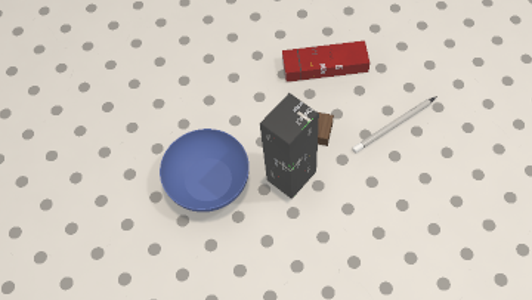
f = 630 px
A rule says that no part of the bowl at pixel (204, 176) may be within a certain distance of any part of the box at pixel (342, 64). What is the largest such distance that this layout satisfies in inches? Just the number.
4.5

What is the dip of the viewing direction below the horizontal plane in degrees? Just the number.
63

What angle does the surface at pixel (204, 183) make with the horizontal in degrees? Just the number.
0

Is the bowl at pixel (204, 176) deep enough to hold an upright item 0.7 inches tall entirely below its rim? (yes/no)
yes

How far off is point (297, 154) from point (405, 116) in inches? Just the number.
7.4

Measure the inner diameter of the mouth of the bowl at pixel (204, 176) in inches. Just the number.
3.9

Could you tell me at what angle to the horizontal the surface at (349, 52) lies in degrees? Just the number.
0

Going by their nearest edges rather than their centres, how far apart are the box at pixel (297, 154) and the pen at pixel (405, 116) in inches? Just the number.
2.1

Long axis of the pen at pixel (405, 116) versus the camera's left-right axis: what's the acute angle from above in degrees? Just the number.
34

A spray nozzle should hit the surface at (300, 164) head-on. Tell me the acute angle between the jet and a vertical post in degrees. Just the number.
90

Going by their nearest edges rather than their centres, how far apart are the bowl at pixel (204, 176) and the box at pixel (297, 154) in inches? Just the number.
0.7

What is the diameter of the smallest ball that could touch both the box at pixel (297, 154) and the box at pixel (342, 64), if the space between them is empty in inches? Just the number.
4.0

